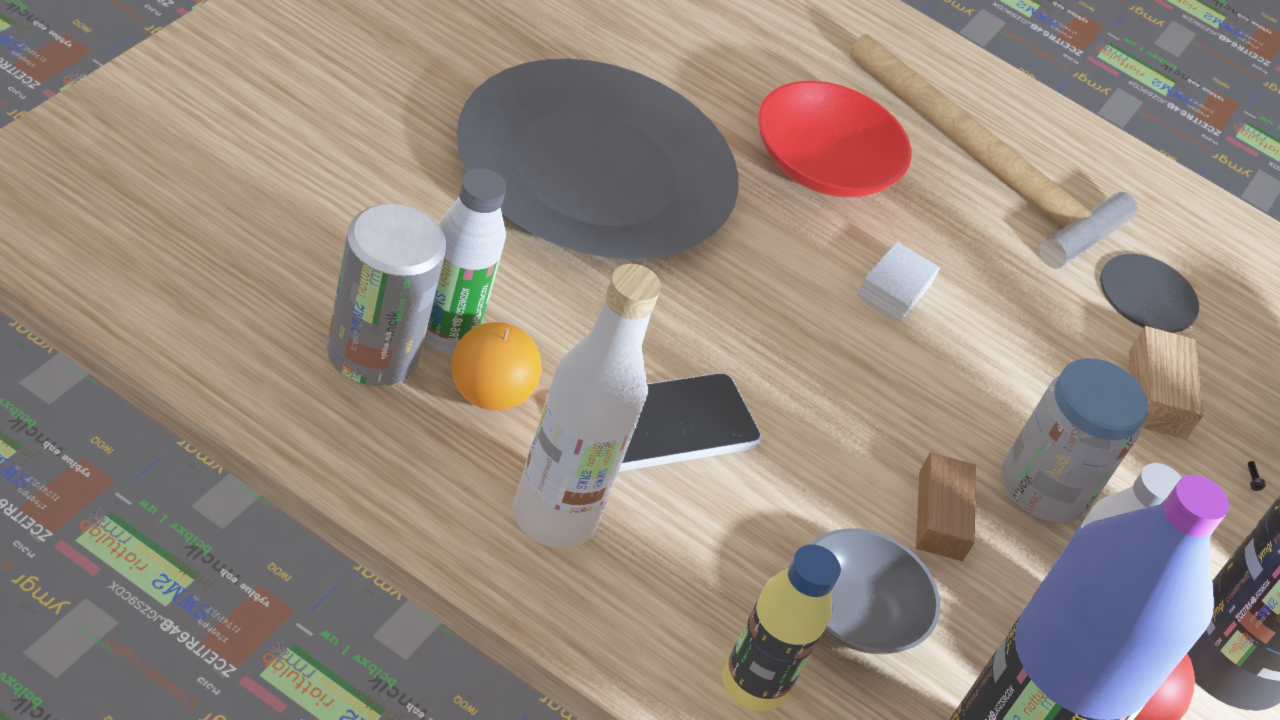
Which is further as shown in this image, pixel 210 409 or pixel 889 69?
pixel 889 69

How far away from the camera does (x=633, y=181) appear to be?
61.56 inches

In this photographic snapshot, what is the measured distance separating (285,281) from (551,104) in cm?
30.6

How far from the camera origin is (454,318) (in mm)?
1372

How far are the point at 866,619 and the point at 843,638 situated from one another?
0.05 meters

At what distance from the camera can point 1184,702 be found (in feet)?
4.20

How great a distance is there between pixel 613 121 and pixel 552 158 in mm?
77

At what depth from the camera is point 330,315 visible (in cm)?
139.6

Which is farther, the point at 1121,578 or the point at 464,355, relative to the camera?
the point at 464,355

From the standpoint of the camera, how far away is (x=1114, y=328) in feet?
5.23

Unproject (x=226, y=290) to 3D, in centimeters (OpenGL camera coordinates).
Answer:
(-29.5, 5.0, -138.8)

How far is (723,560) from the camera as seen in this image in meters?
1.33

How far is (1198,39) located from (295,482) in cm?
261.8

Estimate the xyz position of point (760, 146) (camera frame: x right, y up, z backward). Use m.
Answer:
(0.101, 0.180, -1.638)

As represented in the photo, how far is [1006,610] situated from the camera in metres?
1.37

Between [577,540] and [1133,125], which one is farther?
[1133,125]

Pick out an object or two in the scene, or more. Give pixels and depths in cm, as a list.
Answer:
- coaster (1149, 293): 162.7 cm
- bowl (833, 139): 166.1 cm

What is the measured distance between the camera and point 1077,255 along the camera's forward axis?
1.62 m
